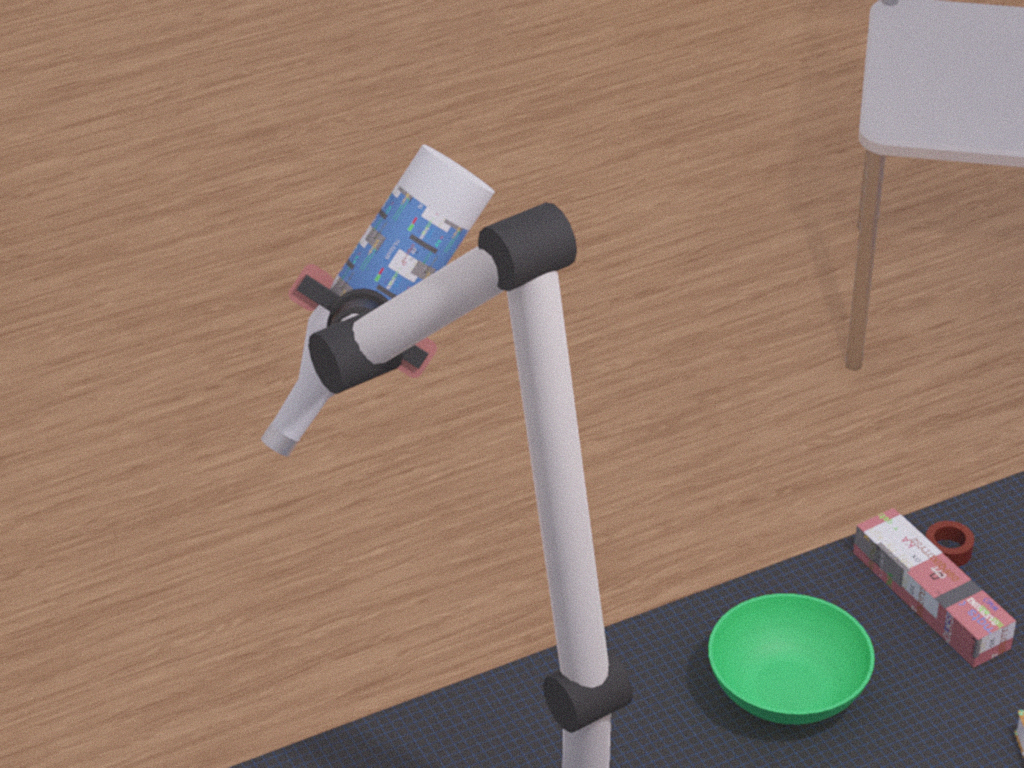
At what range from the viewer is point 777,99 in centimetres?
479.2

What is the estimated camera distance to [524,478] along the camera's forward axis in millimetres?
3999

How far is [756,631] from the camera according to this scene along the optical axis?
247.0 centimetres

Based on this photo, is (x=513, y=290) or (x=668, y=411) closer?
(x=513, y=290)

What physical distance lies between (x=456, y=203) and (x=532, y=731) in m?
0.511

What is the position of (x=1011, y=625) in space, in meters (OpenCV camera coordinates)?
(0.477, 0.231, 2.455)

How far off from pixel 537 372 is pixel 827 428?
7.003 feet

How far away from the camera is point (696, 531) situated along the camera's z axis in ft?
12.820

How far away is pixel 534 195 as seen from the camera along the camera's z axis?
4.564 metres

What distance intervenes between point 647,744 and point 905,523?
1.216 ft

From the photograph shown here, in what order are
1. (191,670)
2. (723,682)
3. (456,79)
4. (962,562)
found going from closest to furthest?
1. (723,682)
2. (962,562)
3. (191,670)
4. (456,79)

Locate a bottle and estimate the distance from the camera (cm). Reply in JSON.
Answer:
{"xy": [390, 264], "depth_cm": 225.2}

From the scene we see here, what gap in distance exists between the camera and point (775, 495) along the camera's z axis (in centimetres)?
396.8

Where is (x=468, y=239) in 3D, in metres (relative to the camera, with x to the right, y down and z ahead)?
(-0.076, -0.251, 4.466)

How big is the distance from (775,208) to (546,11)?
2.490 ft

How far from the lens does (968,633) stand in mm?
2447

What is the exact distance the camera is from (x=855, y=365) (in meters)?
4.188

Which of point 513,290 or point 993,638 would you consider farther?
point 993,638
